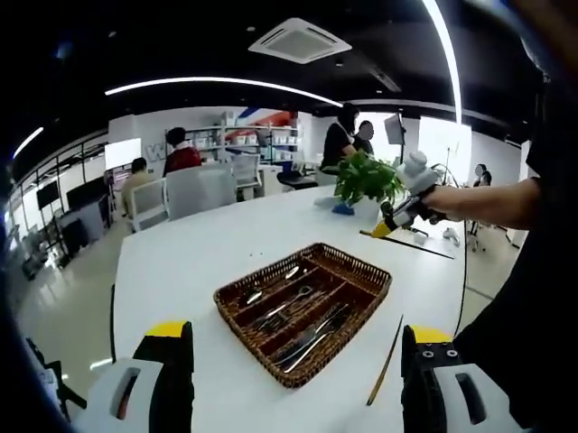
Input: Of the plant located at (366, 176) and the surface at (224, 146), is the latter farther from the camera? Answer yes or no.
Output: Yes.
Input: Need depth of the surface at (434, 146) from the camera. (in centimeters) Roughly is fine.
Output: About 361 cm.
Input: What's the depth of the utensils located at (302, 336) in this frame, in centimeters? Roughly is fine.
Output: About 32 cm.
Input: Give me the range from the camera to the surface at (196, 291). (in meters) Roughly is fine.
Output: About 0.42 m.
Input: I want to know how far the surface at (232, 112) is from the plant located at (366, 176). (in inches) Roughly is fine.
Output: About 181 in.
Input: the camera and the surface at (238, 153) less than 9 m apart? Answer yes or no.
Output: Yes.
